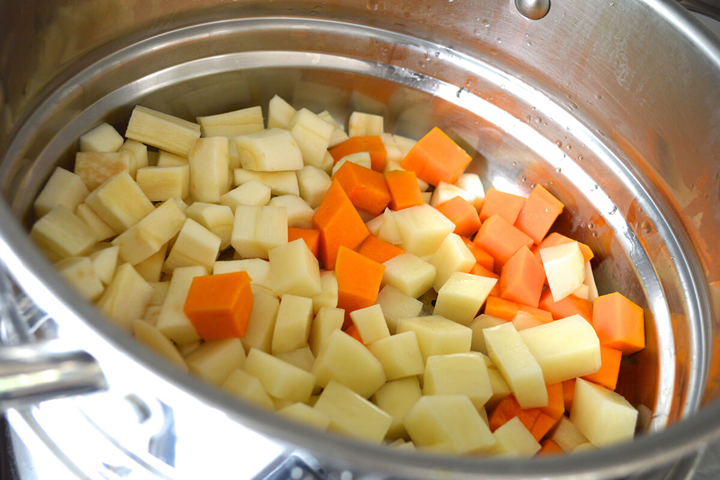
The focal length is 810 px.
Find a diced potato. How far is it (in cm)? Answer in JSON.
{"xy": [447, 424], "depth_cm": 21.8}
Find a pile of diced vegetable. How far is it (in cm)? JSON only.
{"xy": [345, 281], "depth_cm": 26.4}
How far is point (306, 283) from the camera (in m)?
0.252
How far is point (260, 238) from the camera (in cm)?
26.2
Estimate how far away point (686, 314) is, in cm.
26.4
